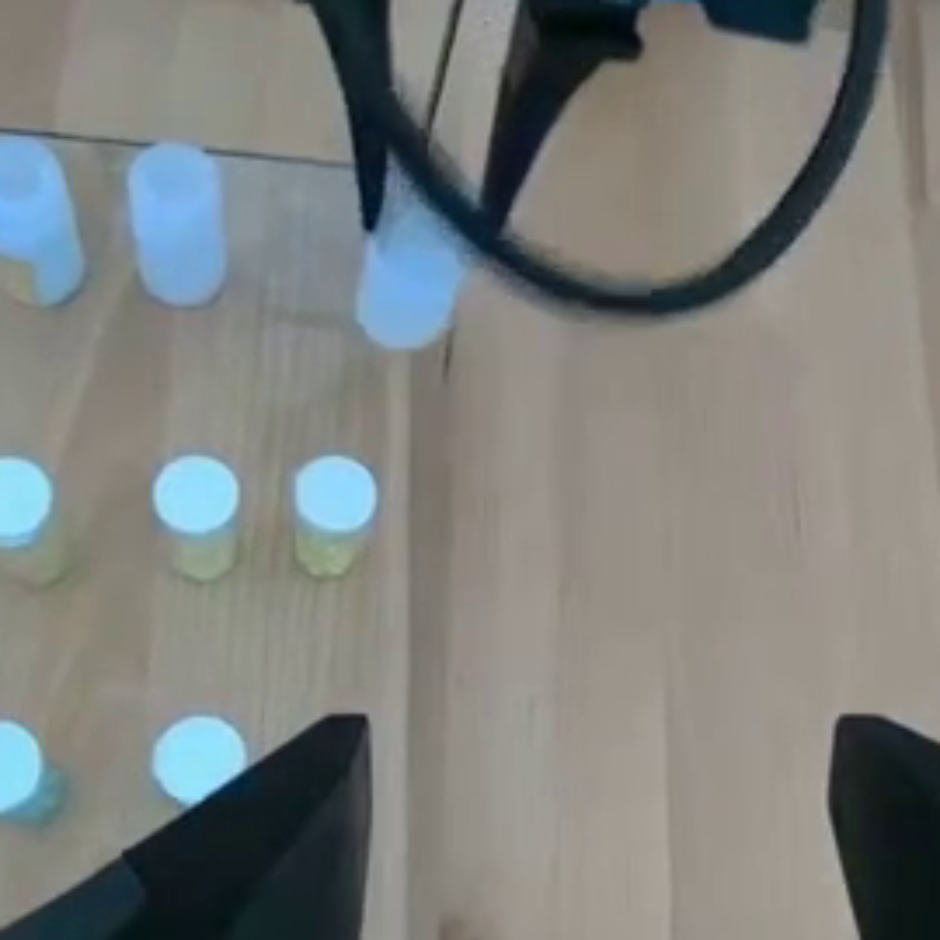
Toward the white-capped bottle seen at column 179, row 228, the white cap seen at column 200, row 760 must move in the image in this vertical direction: up.
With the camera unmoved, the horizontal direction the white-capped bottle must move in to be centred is right.
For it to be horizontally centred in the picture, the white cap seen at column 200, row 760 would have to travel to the right.
